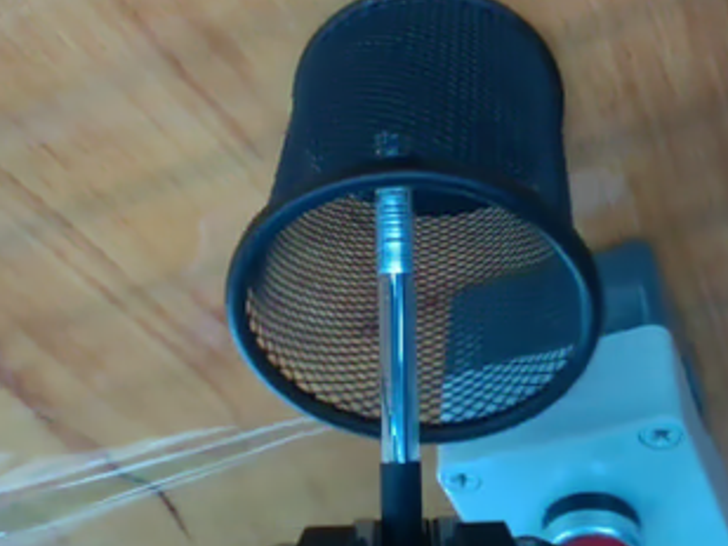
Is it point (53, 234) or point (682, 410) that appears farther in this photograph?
point (53, 234)

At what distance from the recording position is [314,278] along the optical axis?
0.304 meters

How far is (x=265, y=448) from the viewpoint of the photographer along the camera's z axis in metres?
0.437

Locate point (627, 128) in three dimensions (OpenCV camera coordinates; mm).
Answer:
(81, -45, 323)

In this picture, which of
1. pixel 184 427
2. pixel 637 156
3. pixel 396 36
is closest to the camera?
pixel 396 36

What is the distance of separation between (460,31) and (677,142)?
0.088 metres

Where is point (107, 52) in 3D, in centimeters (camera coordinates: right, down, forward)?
(-7.7, -6.6, 32.2)

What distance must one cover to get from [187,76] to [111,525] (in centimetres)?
23.7

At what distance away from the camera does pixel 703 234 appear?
13.62 inches

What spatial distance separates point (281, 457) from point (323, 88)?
0.207 m

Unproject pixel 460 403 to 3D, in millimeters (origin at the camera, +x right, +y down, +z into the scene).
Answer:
(26, 35, 284)

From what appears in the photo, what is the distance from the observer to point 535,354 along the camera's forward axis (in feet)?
0.904

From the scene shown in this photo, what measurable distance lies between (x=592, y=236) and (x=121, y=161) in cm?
15.7

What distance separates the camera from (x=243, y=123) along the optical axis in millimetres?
335

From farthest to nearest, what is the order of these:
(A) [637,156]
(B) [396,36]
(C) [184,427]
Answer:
1. (C) [184,427]
2. (A) [637,156]
3. (B) [396,36]

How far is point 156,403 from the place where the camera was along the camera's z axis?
42.4 cm

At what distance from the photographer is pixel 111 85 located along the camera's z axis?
330 millimetres

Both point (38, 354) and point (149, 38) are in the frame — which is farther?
point (38, 354)

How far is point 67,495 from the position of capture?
467 mm

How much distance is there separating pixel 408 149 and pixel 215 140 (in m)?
0.121

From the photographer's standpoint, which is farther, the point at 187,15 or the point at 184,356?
the point at 184,356

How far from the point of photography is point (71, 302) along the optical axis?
392 mm

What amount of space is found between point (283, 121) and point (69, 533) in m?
0.247
